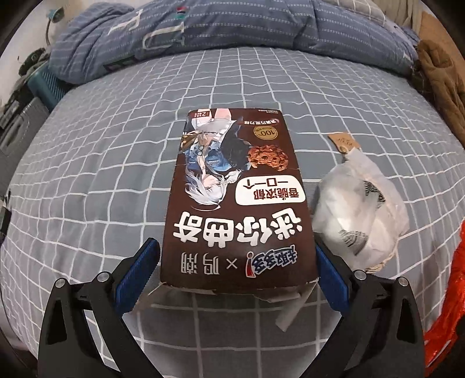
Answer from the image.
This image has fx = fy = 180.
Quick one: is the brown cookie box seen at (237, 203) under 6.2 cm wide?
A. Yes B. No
B
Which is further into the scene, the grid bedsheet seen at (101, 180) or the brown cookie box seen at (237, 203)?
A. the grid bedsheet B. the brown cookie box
A
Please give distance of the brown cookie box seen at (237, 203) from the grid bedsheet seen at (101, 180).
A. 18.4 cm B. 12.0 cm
A
